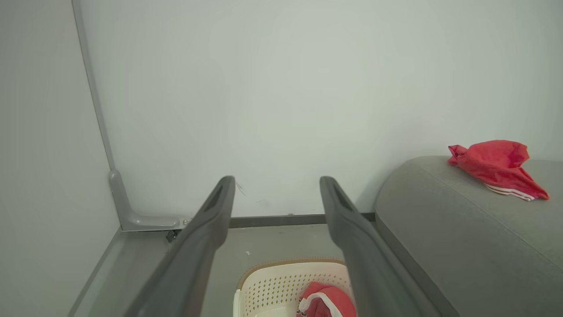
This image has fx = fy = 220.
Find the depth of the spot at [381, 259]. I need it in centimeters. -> Its depth is about 6.2 centimeters.
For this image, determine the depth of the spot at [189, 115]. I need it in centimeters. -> About 57.6 centimeters.
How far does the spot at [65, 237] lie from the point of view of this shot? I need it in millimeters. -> The spot at [65, 237] sits about 408 millimeters away.
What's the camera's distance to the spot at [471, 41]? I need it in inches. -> The spot at [471, 41] sits about 24.0 inches away.
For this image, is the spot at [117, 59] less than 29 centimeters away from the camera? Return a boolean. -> False
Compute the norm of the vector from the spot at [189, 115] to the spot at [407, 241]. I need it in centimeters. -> About 73.2 centimeters, straight-line.
